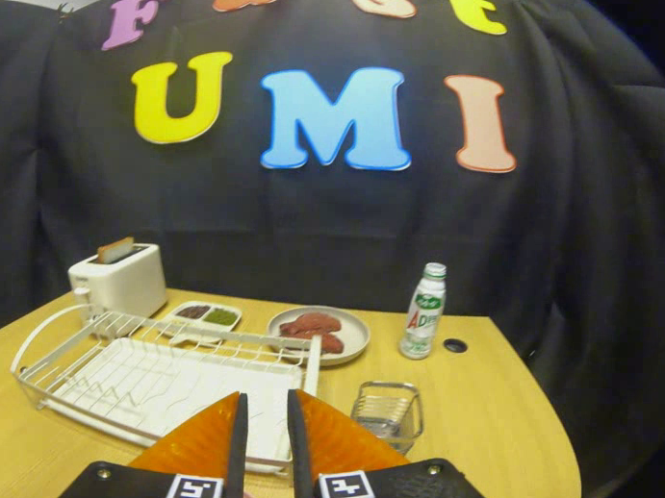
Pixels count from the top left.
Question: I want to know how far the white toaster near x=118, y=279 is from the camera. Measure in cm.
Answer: Approximately 50 cm.

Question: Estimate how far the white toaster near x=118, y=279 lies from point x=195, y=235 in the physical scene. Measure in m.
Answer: Approximately 0.29 m.

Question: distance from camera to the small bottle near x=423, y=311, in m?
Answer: Approximately 0.53 m.

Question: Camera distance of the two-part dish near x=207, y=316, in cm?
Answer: Approximately 63 cm.

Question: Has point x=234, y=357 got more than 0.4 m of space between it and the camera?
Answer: Yes.

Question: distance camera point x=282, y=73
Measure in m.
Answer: Approximately 0.66 m.

